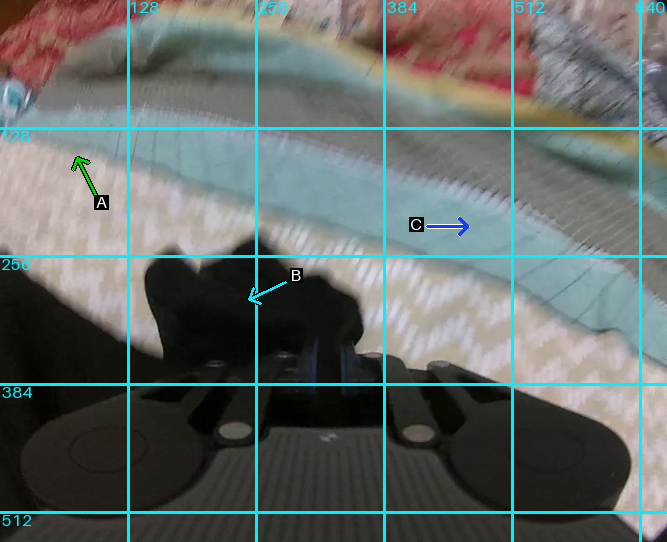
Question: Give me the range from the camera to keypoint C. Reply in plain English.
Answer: Estimated at 172 mm.

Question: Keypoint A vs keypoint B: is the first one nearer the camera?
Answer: No.

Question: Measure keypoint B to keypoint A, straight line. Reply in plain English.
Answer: Best guess: 252 mm.

